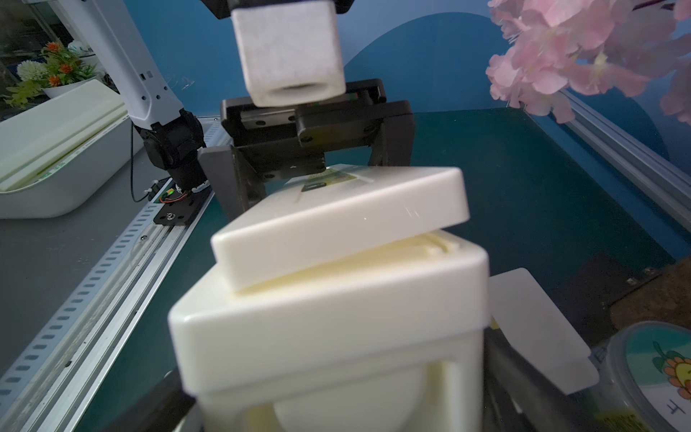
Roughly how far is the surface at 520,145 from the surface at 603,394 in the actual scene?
Roughly 48.0 centimetres in a straight line.
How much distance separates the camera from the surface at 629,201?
38.9 centimetres from the camera.
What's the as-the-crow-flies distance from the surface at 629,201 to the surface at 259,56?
57.9 centimetres
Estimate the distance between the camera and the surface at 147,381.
28.1 centimetres or so.
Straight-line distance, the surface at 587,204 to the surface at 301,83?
They're about 54.2 centimetres apart.
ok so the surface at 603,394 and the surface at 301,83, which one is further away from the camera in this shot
The surface at 603,394 sits farther back.
